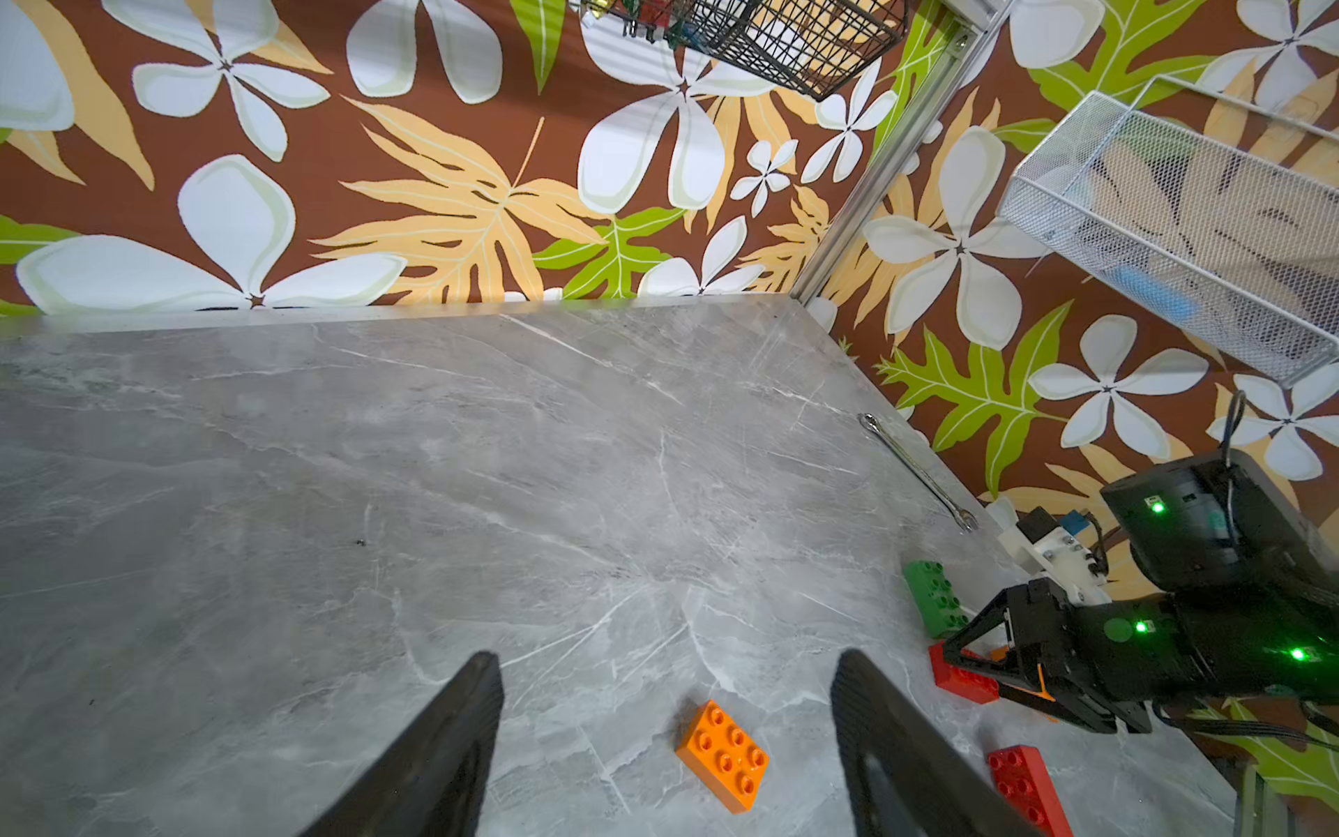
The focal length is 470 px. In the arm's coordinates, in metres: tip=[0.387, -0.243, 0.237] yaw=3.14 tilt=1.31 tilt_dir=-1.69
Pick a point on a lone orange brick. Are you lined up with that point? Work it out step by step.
Lone orange brick: pixel (725, 755)
Spot straight below the gripper: below the image
Offset right in the image ≈ 0.121 m
Offset up in the image ≈ 0.039 m
Image right, in the arm's axes = (cos(yaw), sin(yaw)) = (cos(3.14), sin(3.14)) = (-1.000, 0.002)
Image up, in the arm's axes = (-sin(yaw), cos(yaw)) = (-0.002, -1.000)
Move = offset right * image right + offset up * image up = 0.121 * (-1.000, 0.002) + 0.039 * (-0.002, -1.000) = (-0.121, -0.039) m
Goal = tip + move = (0.387, -0.243) + (-0.121, -0.039) = (0.266, -0.282) m
Length of the move = sqrt((-0.121)^2 + (-0.039)^2) = 0.127 m
Lined up (within 0.02 m)? 0.127 >= 0.02, so no
